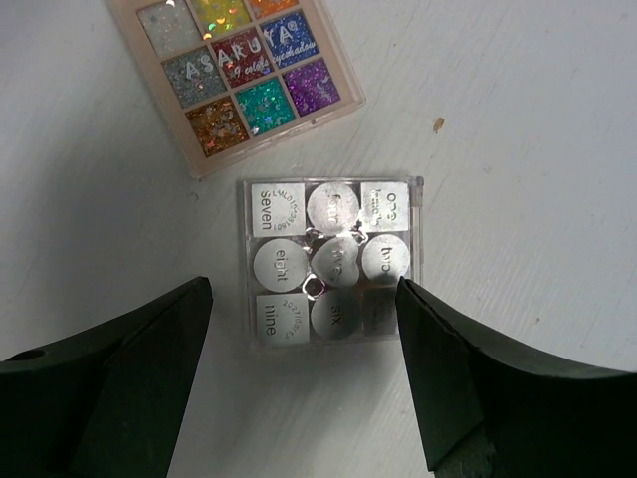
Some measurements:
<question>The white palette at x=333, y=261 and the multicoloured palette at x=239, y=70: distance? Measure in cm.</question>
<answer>About 7.9 centimeters, straight-line.</answer>
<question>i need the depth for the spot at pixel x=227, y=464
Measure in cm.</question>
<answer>I'd say 15.6 centimeters.</answer>
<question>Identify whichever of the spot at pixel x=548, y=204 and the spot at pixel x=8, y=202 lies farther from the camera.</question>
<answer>That would be the spot at pixel x=548, y=204.</answer>
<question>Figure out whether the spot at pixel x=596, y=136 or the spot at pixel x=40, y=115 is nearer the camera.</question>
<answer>The spot at pixel x=40, y=115 is nearer the lens.</answer>
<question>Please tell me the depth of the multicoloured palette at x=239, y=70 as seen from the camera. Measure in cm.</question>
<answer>I'd estimate 14.2 centimeters.</answer>
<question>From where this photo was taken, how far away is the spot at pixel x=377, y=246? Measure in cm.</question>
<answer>Maybe 15.4 centimeters.</answer>
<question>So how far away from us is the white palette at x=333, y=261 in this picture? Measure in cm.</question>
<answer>The white palette at x=333, y=261 sits about 15.0 centimeters away.</answer>
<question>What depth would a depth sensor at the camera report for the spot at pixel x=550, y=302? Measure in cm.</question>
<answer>Estimated at 17.9 centimeters.</answer>
